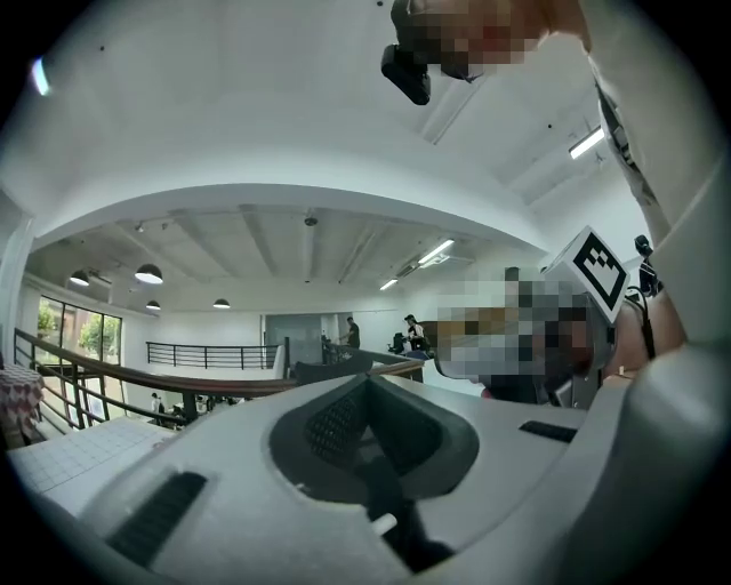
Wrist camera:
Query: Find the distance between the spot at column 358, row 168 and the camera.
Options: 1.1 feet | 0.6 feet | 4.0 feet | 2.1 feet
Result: 4.0 feet
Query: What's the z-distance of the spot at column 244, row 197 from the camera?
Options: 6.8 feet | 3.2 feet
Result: 3.2 feet
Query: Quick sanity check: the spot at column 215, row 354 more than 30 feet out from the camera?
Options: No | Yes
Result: No
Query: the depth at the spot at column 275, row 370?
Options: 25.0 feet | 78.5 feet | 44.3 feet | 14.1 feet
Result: 14.1 feet
